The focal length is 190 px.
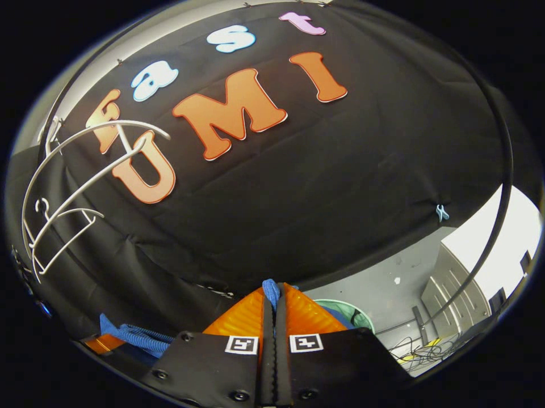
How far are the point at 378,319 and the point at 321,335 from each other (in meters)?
1.17

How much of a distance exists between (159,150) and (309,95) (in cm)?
65.4

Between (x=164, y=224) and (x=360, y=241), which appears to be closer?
(x=164, y=224)

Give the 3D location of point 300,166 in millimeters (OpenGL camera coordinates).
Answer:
(113, 176, -724)

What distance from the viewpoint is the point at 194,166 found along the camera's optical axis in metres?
0.67

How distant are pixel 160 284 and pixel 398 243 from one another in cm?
156.2

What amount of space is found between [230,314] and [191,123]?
722 millimetres

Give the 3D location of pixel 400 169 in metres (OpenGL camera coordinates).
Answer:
(0.668, 0.207, -0.764)

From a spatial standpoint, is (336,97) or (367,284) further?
(367,284)

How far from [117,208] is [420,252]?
190.7cm

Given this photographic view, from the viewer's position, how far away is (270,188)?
74.9 centimetres

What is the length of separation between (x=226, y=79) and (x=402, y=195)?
1.07 m

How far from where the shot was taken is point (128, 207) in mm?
695

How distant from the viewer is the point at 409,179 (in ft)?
2.60

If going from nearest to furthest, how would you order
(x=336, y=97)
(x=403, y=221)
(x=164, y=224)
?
(x=336, y=97)
(x=164, y=224)
(x=403, y=221)

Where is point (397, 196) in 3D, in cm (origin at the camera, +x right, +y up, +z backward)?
(68.8, 5.2, -83.0)

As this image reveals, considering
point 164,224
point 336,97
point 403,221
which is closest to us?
point 336,97

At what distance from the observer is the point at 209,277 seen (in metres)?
0.94

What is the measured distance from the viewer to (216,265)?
903mm

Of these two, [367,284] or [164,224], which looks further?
[367,284]

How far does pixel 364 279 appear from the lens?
100.7 centimetres

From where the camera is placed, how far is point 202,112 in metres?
0.58

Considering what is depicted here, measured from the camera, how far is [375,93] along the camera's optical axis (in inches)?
23.31
